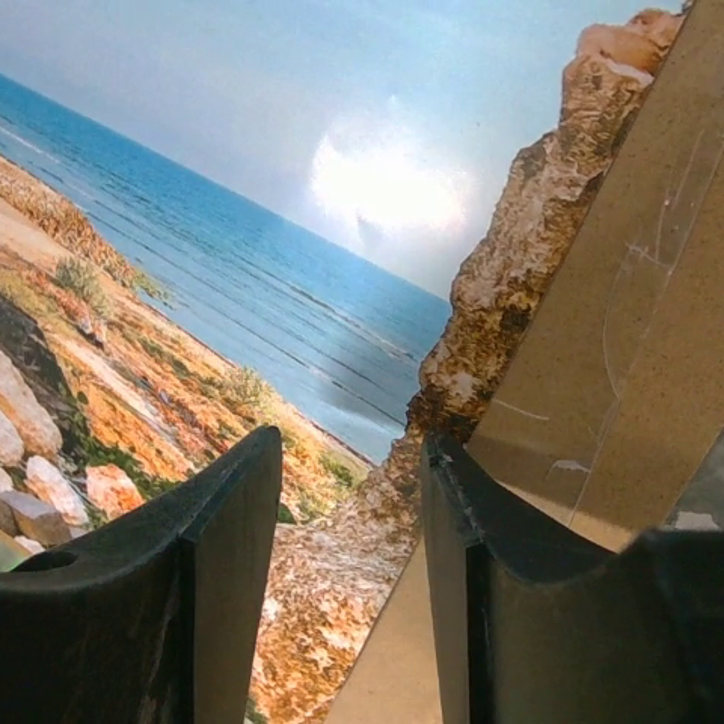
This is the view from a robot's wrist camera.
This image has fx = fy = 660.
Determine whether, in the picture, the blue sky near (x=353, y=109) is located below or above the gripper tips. Above.
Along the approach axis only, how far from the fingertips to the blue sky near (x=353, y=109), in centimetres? 3.5 centimetres.
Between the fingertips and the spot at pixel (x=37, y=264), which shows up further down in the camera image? The fingertips.
